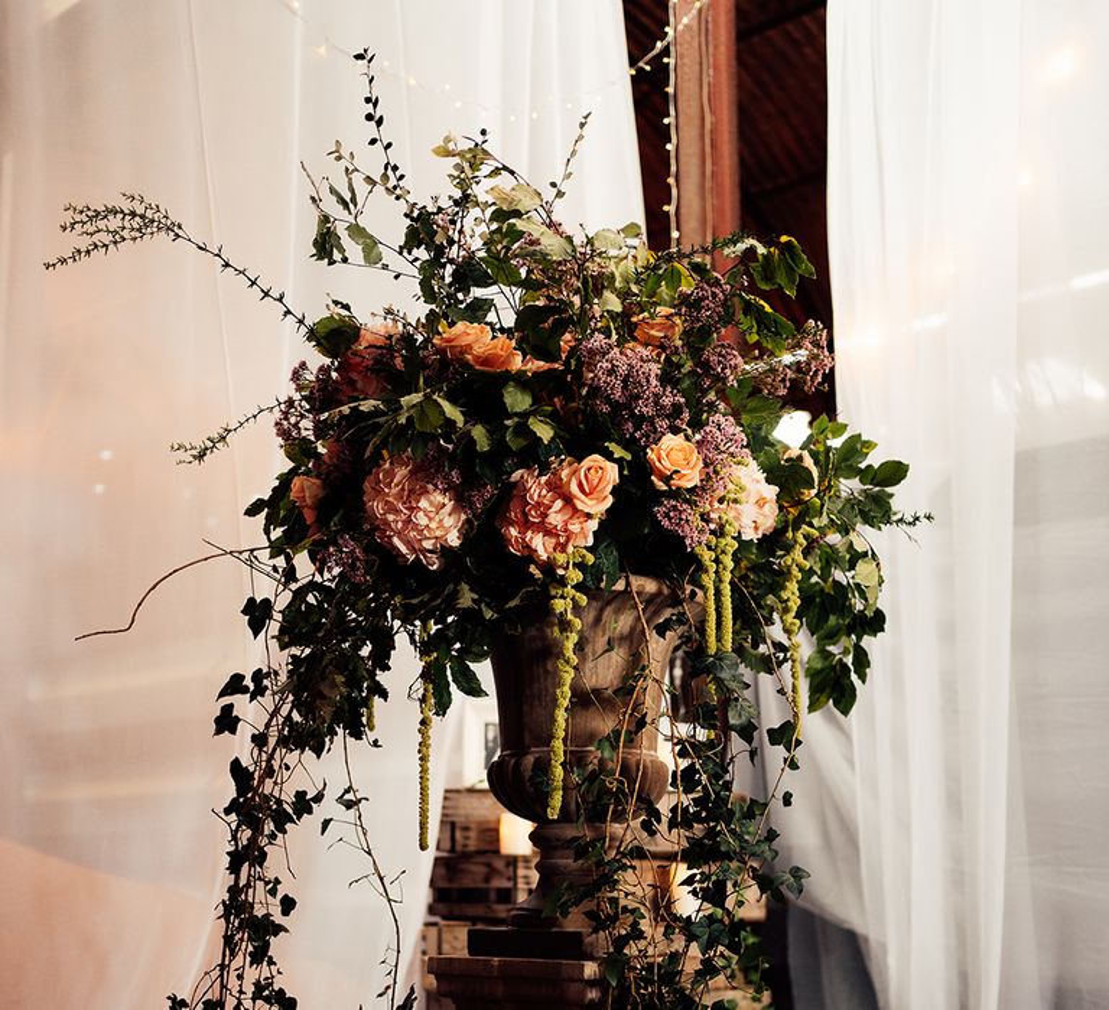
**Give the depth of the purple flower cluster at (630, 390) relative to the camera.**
8.6 ft.

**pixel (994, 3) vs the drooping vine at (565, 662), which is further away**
Pixel (994, 3).

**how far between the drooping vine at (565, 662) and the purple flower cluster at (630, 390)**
1.3 ft.

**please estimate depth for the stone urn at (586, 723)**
8.8 ft.

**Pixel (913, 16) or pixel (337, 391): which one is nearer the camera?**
Pixel (337, 391).

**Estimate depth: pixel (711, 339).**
8.9 ft.

